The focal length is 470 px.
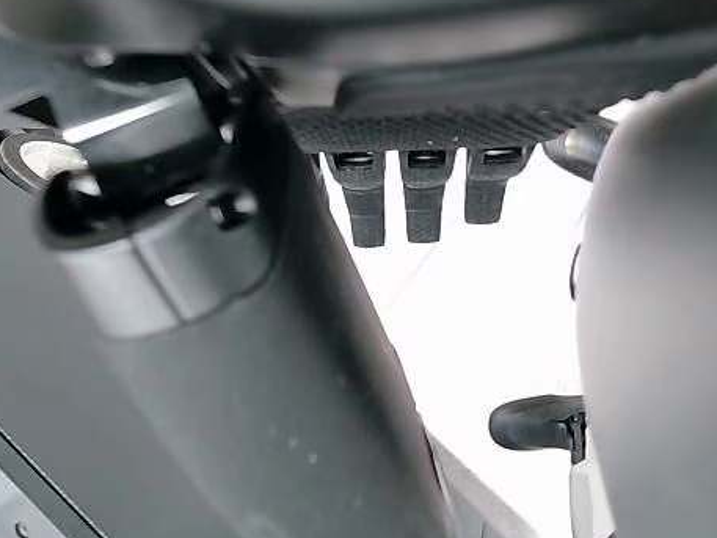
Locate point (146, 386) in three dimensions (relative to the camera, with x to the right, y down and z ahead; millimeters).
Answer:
(-28, 16, 63)

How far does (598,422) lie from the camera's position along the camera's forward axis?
0.118m

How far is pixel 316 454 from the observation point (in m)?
0.069

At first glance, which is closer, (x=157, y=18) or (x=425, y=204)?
(x=157, y=18)

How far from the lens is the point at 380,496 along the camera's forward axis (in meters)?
0.077

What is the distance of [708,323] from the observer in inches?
3.54

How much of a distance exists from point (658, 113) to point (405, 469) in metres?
0.113

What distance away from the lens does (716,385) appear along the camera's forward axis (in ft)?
0.285

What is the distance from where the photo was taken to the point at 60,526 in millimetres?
300

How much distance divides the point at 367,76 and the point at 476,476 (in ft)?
2.171

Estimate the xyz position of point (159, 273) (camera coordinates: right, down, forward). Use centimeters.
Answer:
(-2.3, 0.0, 5.5)

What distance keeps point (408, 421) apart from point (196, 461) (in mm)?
34

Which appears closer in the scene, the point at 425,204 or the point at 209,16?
the point at 209,16

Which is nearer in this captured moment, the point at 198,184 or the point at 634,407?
the point at 198,184

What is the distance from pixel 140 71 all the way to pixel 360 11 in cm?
2.6

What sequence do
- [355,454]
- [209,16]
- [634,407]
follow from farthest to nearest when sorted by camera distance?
[634,407], [355,454], [209,16]

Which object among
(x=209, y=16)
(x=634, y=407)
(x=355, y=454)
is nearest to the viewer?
(x=209, y=16)

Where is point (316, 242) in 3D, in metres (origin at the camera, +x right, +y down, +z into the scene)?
(-0.006, -0.004, 0.064)

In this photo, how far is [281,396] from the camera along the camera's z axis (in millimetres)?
64

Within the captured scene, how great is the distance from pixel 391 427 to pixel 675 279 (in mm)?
71

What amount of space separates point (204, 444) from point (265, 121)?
45 millimetres

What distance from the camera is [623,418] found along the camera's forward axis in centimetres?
11.3

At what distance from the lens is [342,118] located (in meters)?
0.072
